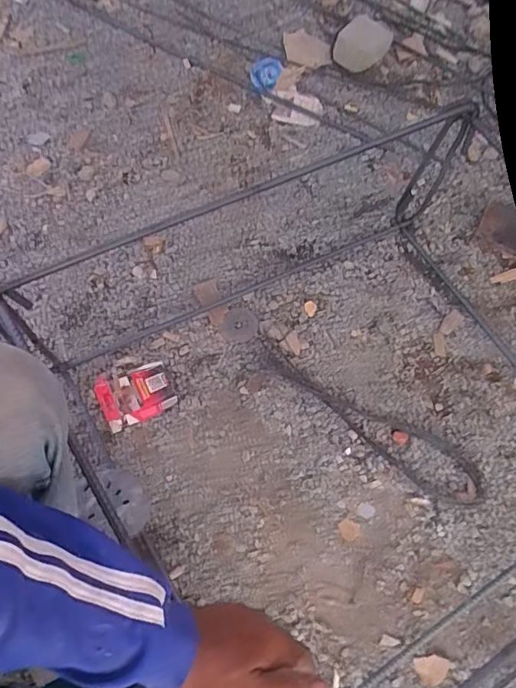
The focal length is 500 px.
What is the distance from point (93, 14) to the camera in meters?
1.119

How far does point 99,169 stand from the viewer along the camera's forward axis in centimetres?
93.9

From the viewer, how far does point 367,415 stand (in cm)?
80.6

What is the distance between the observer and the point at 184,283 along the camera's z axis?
867mm

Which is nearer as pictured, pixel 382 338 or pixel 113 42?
pixel 382 338

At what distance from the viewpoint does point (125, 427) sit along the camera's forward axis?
763mm

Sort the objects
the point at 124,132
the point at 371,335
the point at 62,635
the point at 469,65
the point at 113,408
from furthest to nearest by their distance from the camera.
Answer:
the point at 469,65, the point at 124,132, the point at 371,335, the point at 113,408, the point at 62,635

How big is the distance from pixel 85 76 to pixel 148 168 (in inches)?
10.54

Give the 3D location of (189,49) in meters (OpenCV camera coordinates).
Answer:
(-0.156, -0.669, 1.132)

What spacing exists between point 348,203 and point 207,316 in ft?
1.228

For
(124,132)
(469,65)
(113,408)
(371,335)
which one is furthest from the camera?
(469,65)

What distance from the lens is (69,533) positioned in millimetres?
348

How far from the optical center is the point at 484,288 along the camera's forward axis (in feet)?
3.009

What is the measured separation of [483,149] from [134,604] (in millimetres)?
1085

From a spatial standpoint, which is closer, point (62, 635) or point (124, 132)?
point (62, 635)

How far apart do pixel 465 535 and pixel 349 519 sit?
0.174m

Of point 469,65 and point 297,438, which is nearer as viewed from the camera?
point 297,438

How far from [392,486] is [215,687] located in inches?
18.80

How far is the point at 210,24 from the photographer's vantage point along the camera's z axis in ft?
3.828

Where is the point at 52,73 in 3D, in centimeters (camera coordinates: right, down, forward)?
(-41.8, -55.1, 101.4)

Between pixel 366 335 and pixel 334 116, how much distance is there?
51.7cm

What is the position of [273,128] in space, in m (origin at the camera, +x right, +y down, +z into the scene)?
(0.033, -0.452, 1.046)

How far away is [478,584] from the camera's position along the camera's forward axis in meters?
0.717
